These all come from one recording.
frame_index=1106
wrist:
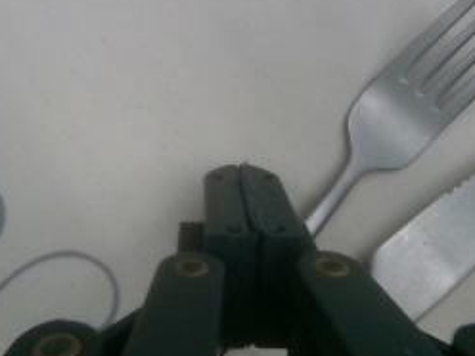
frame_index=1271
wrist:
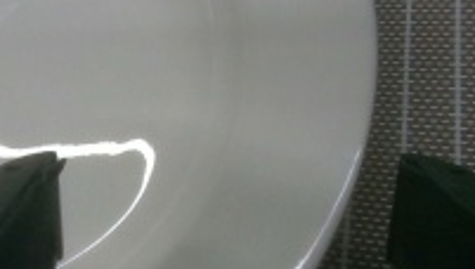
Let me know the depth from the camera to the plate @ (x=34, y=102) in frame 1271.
Approx. 0.168 metres
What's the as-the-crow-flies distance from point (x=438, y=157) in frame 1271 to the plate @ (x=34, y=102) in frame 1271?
Approx. 0.126 metres
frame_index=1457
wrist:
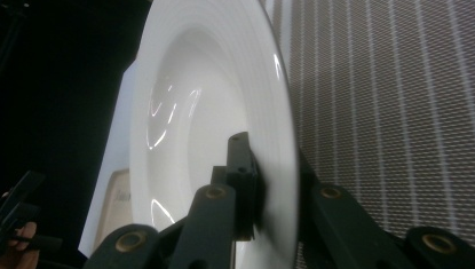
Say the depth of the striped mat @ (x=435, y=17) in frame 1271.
Approx. 0.160 metres
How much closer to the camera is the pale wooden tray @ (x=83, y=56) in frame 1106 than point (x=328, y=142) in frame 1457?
0.050 metres
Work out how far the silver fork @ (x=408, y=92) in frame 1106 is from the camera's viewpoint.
Approx. 0.126 metres
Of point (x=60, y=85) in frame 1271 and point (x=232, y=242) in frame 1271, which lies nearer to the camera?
Point (x=232, y=242) in frame 1271
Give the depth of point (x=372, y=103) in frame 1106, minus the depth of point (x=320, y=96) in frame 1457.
-0.051 metres
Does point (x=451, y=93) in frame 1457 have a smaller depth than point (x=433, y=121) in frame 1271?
Yes
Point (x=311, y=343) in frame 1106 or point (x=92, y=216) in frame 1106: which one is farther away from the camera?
Point (x=92, y=216) in frame 1106
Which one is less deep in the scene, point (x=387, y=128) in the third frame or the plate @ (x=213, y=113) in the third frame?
Point (x=387, y=128) in the third frame
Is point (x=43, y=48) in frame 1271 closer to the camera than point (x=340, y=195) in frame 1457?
No
